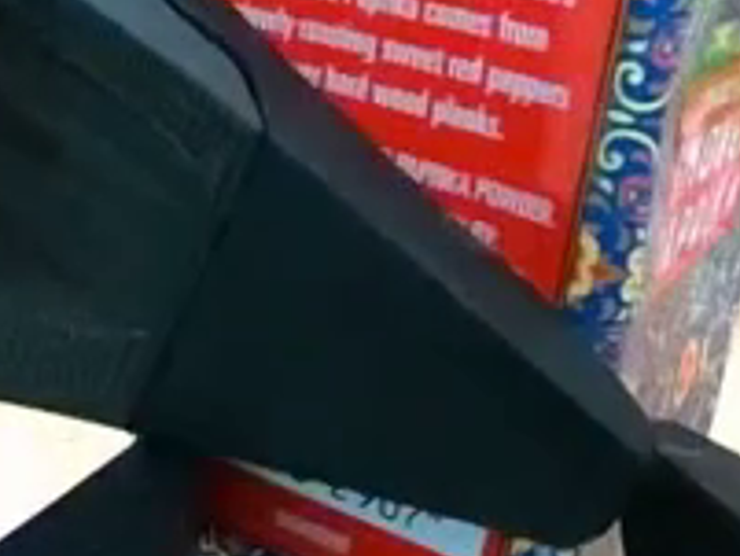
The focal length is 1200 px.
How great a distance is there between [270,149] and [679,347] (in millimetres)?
44

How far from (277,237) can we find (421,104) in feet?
0.048

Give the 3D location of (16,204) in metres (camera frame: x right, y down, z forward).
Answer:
(-0.028, -0.006, 0.094)

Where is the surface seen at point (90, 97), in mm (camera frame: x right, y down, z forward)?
(-21, -13, 89)

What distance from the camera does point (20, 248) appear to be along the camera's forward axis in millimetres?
95

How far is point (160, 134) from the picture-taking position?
0.288 feet

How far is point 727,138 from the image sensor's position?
98 mm

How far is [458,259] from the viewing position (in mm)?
90

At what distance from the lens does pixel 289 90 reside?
0.296 feet

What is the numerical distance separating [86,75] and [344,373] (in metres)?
0.029

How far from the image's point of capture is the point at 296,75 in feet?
0.301

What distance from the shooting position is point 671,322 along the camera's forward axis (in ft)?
0.336

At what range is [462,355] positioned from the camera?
0.089 metres

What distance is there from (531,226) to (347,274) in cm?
1.4

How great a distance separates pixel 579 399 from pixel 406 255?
0.017 meters

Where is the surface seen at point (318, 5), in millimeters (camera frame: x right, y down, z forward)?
(-4, -20, 90)

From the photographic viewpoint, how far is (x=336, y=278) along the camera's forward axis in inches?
3.48
